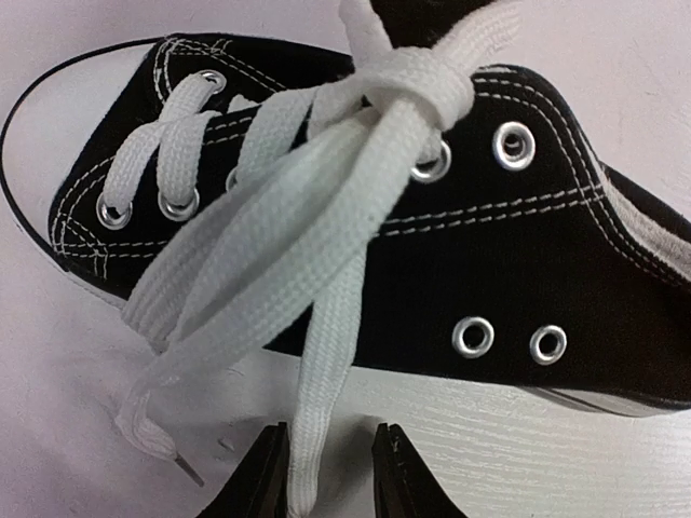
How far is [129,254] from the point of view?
0.245ft

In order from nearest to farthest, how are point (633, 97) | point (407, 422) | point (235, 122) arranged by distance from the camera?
1. point (235, 122)
2. point (407, 422)
3. point (633, 97)

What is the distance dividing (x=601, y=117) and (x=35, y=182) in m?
0.196

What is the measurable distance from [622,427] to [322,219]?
13.0 cm

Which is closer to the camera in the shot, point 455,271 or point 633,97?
point 455,271

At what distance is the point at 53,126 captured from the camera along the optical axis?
7.7 centimetres

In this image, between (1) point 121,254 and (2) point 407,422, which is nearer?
(1) point 121,254

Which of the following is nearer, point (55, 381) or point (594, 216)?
point (594, 216)

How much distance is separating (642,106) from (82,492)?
27.9cm

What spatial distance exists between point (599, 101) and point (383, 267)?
0.420 feet

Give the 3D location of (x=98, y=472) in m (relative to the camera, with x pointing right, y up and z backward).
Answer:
(-0.084, -0.077, -0.095)

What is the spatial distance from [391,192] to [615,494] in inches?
5.52

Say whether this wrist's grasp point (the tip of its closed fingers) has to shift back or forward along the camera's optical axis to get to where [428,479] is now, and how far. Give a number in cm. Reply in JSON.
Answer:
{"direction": "back", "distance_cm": 3.0}

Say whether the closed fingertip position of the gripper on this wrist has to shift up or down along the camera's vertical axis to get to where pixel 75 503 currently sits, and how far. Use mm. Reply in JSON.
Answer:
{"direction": "down", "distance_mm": 43}

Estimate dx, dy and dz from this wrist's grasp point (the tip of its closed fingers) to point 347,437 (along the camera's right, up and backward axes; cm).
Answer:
(0.3, -0.1, -0.3)

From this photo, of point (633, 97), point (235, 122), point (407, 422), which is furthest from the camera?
point (633, 97)

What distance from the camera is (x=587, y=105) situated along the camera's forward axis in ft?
0.383

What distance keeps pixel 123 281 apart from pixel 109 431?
6.3cm

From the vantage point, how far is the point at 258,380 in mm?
101

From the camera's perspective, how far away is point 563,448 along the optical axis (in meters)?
0.091

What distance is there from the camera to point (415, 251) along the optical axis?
0.071 metres

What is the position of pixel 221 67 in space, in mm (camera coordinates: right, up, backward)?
(-30, 49, -86)

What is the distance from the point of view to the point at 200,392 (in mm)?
100

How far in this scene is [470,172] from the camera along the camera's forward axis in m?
0.064

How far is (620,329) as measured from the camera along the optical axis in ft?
0.215

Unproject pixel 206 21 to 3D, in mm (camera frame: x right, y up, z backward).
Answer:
(-56, 100, -131)

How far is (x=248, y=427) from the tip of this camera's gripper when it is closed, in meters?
0.026
